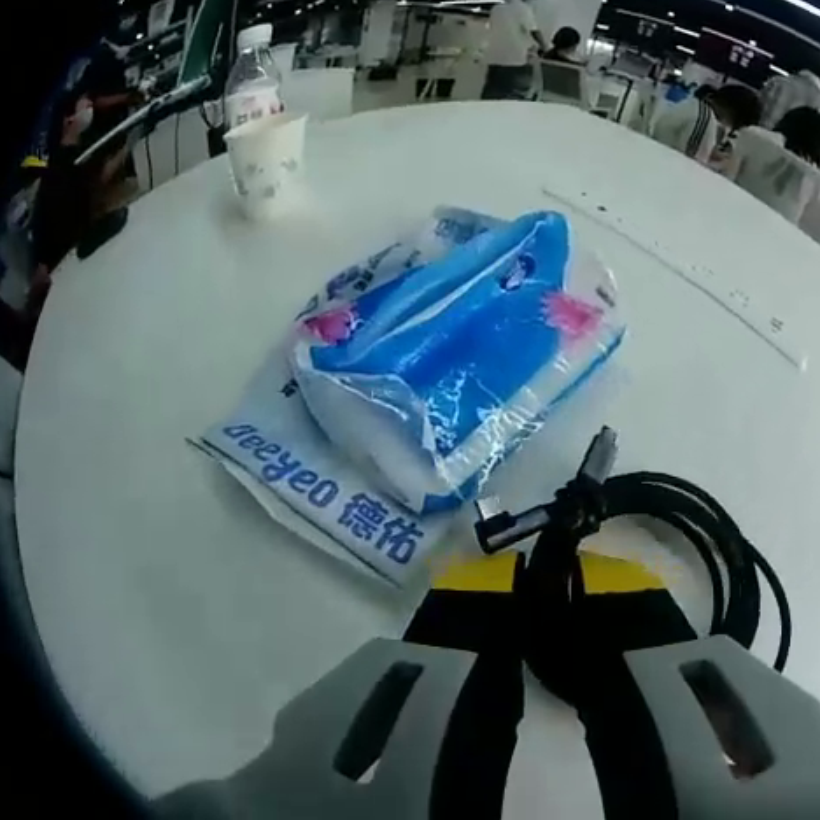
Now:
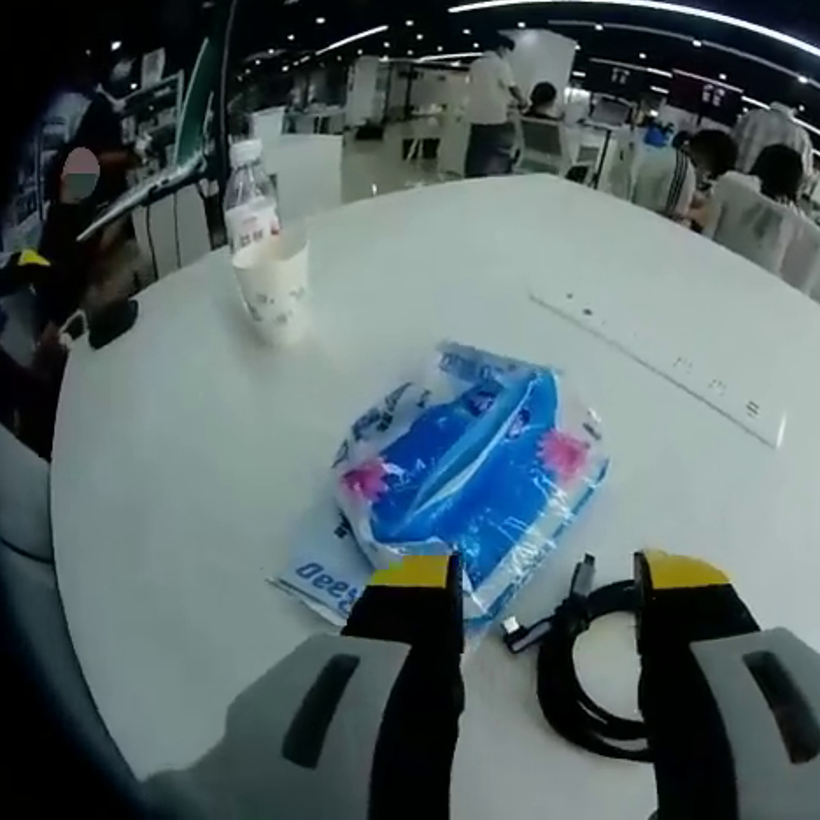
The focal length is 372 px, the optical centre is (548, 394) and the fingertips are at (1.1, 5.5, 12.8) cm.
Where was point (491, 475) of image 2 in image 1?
[480, 325]
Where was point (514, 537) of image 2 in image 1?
[502, 398]
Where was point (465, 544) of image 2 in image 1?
[439, 399]
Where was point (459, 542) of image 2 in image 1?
[432, 396]
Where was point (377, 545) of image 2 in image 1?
[313, 374]
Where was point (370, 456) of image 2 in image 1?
[338, 306]
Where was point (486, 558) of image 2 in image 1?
[464, 419]
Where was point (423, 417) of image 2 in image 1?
[407, 273]
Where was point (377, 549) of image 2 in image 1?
[312, 380]
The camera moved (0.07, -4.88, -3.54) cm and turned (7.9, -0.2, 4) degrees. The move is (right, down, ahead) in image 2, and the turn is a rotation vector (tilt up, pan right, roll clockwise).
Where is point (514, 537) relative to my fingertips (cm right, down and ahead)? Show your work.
In image 1: (502, 398)
Lens distortion: too large to triangulate
Estimated depth ≈ 17.0 cm
Right of the camera ≈ -1.7 cm
Down from the camera ≈ 6.9 cm
From the fingertips = (right, down, depth) − fingertips = (-1.7, 6.9, 17.0) − (1.1, 5.5, 12.8) = (-2.8, 1.4, 4.2) cm
Between the fingers? no
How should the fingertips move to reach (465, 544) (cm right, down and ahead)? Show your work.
In image 1: (439, 399)
Lens distortion: too large to triangulate
Estimated depth ≈ 15.9 cm
Right of the camera ≈ -3.9 cm
Down from the camera ≈ 6.9 cm
From the fingertips = (right, down, depth) − fingertips = (-3.9, 6.9, 15.9) − (1.1, 5.5, 12.8) = (-5.0, 1.4, 3.1) cm
Between the fingers? no
